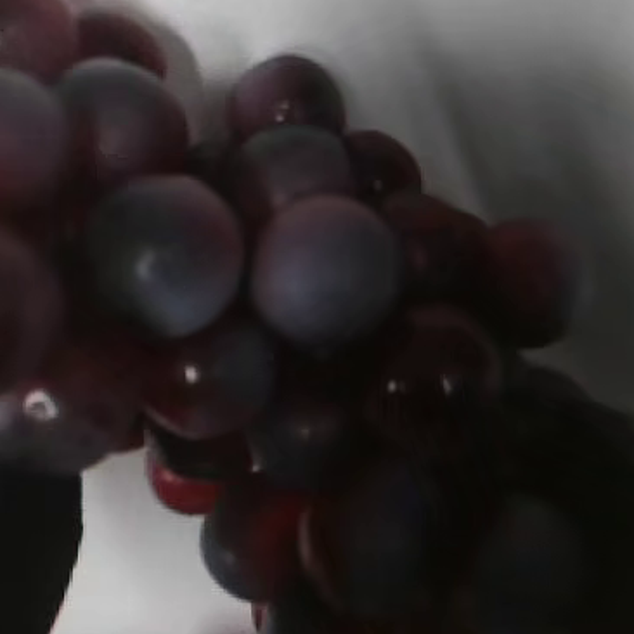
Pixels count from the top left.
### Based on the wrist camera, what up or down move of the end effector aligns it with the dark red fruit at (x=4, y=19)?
It's 6.0 cm up.

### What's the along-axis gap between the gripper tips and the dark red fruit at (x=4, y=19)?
1.5 cm more.

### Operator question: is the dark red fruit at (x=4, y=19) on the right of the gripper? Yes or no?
No

